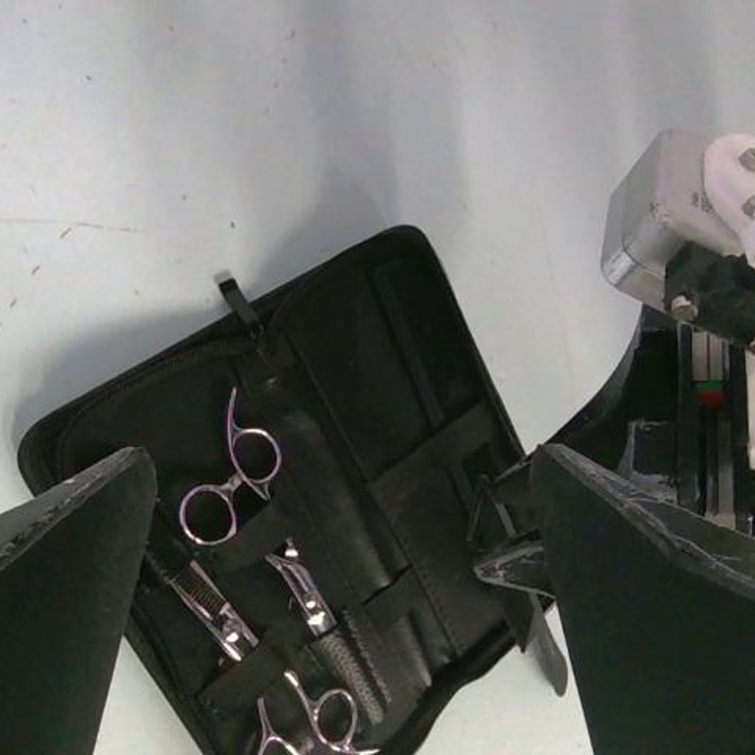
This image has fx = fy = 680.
(1) I want to know the distance between the gripper fingertips and the case located at 345,357. I need it in mm. Leave out the unit.
Solution: 173
